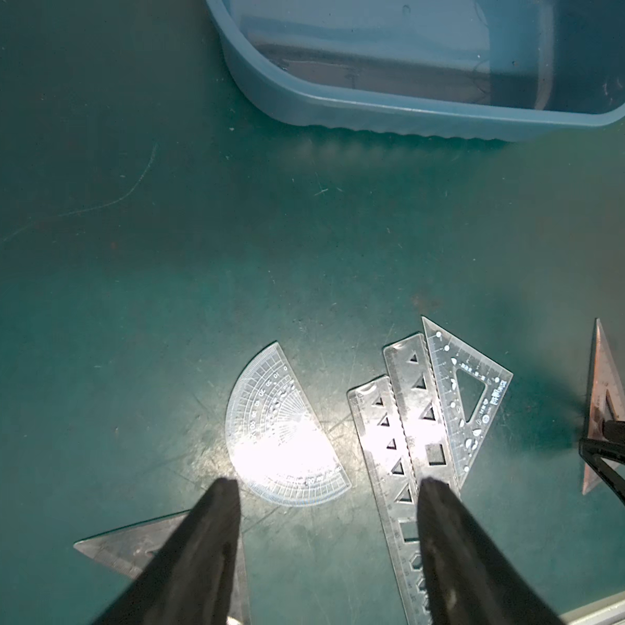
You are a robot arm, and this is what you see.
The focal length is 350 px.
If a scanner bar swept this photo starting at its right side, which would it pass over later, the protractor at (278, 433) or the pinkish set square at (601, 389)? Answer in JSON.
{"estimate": "the protractor"}
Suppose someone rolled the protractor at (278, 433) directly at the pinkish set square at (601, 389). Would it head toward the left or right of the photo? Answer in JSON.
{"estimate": "right"}
